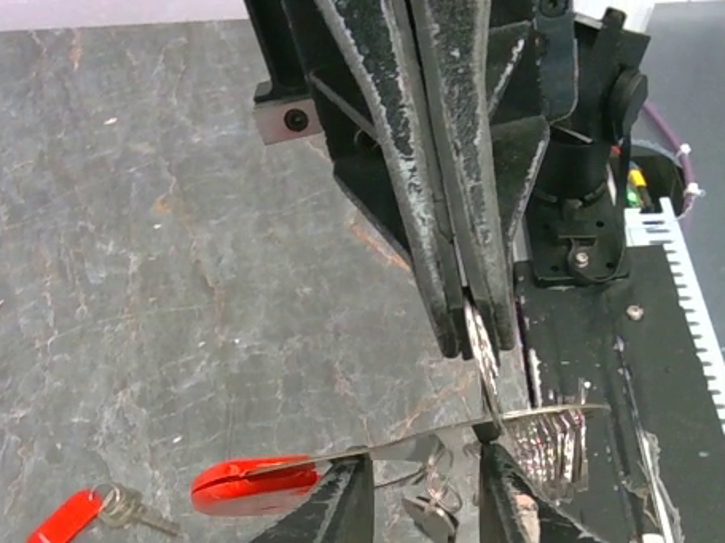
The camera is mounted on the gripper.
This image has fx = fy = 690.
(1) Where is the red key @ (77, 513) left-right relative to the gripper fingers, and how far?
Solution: left by 8.1 inches
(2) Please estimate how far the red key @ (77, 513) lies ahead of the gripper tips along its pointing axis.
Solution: roughly 4.4 inches
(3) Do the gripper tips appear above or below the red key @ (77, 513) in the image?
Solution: above
